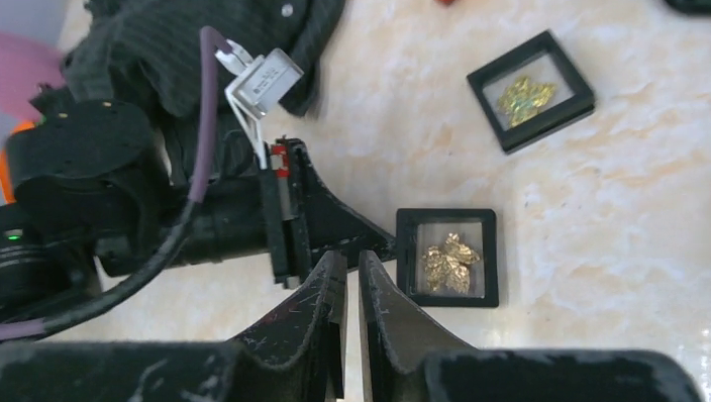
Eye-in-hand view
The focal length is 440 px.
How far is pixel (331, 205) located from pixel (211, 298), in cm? 20.0 cm
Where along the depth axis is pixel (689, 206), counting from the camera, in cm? 27.1 cm
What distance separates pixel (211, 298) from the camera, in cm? 43.3 cm
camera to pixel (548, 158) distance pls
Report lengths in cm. 31.8 cm
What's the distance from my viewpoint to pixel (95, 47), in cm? 43.3 cm
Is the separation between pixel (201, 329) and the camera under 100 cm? yep
